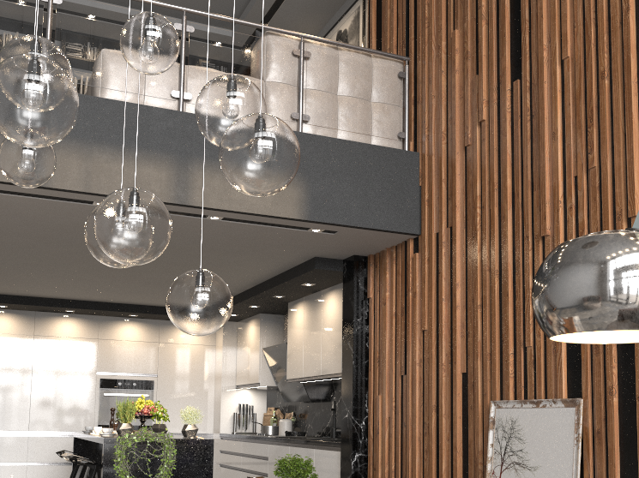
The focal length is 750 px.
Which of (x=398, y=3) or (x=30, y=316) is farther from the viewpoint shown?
(x=30, y=316)

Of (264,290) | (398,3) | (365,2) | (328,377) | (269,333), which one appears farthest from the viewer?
(269,333)

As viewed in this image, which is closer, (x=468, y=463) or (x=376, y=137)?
(x=468, y=463)

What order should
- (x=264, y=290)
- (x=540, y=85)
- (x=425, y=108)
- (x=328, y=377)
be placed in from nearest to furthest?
(x=540, y=85) → (x=425, y=108) → (x=328, y=377) → (x=264, y=290)

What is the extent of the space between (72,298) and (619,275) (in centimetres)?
771

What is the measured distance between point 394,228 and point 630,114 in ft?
6.29

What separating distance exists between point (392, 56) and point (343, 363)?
2354mm

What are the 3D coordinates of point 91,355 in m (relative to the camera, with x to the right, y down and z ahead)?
(-2.74, 1.40, 8.81)

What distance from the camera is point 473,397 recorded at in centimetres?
460

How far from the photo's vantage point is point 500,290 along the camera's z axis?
178 inches

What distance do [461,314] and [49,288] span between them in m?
4.72

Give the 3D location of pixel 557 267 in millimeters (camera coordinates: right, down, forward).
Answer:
(473, 60, 1527)

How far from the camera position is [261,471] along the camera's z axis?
295 inches

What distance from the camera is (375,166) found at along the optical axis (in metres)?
5.37

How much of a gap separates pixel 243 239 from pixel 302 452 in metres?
2.20

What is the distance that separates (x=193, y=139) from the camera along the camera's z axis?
4.86 metres

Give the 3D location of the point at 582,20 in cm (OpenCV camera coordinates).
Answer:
(138, -113, 420)

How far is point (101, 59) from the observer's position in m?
4.80

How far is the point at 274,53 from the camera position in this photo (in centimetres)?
532

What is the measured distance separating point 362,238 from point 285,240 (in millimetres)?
570

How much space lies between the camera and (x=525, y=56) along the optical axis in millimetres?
4585

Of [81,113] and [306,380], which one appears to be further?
[306,380]

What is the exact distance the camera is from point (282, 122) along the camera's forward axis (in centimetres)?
220
